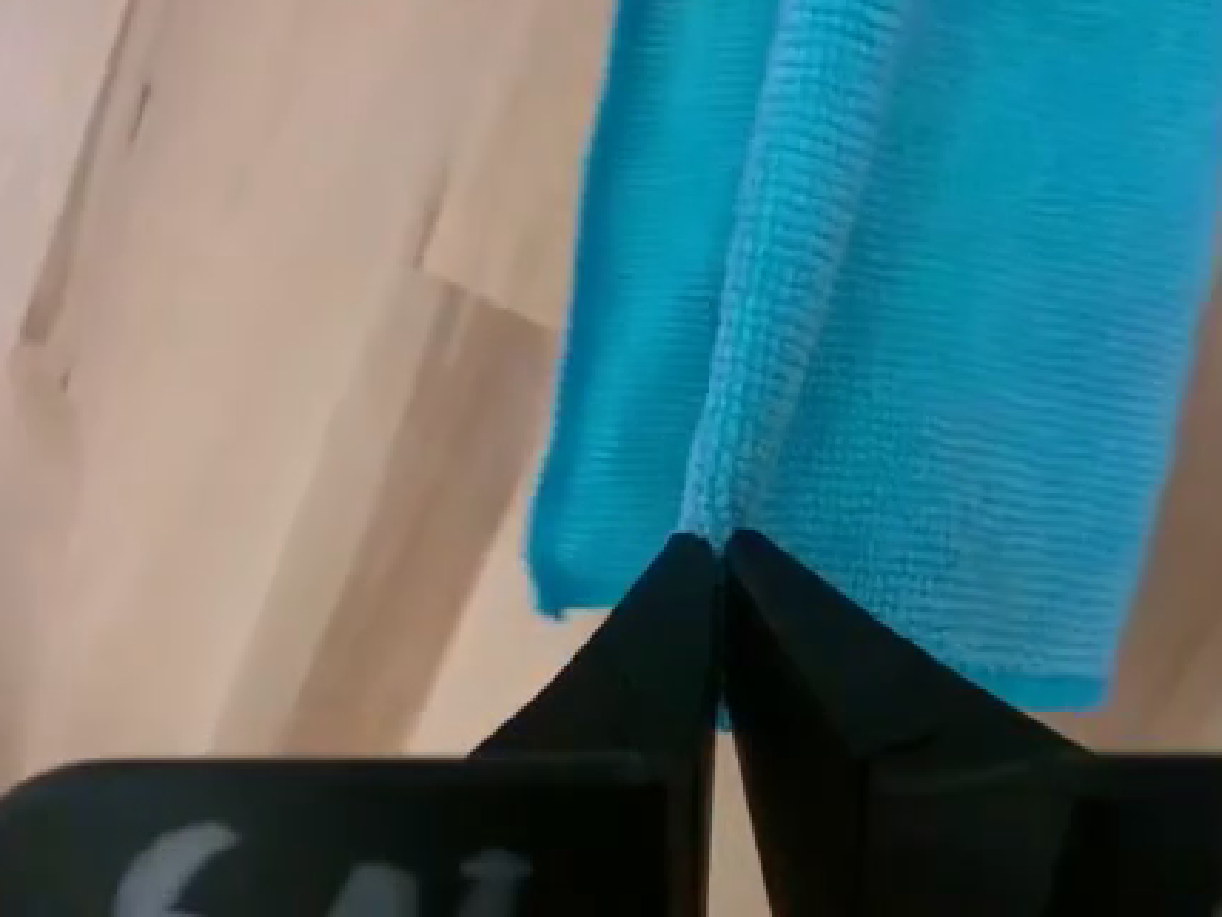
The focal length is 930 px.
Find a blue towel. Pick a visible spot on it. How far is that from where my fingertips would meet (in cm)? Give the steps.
Where the fingertips would meet: at (711, 577), depth: about 11.0 cm
Blue towel: at (907, 163), depth: about 14.2 cm
Forward = object depth - fingertip depth = 14.2 - 11.0 = 3.2 cm
Right of the fingertips: about 3.3 cm
Down from the fingertips: about -5.8 cm
Distance = sqrt(forward^2 + right^2 + down^2) = sqrt(3.2^2 + 3.3^2 + (-5.8)^2) = 7.4 cm
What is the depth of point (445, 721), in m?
0.192
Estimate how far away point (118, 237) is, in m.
0.212
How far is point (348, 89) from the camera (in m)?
0.193
